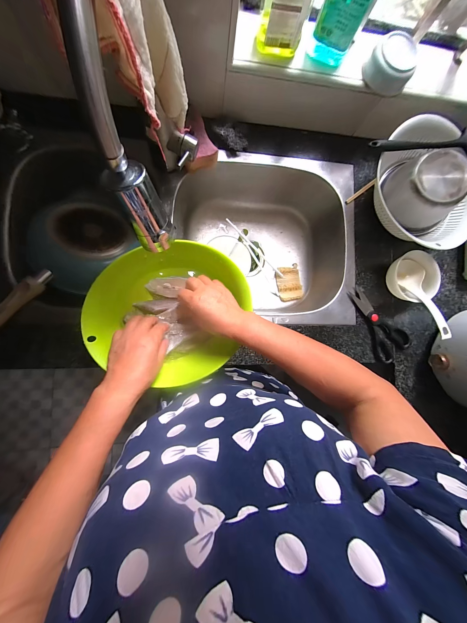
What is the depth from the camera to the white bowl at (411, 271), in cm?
53.3
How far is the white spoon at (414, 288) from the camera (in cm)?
50.8
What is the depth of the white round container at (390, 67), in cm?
44.2
